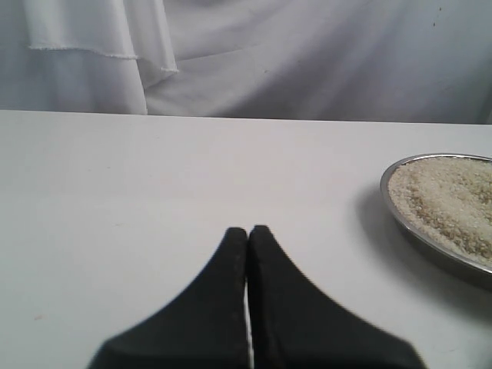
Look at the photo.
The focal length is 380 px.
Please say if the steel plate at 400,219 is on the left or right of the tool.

right

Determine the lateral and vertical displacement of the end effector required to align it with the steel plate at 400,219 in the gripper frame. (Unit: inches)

5.8 inches to the right, 4.0 inches down

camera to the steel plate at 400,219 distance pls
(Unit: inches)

14.3 inches

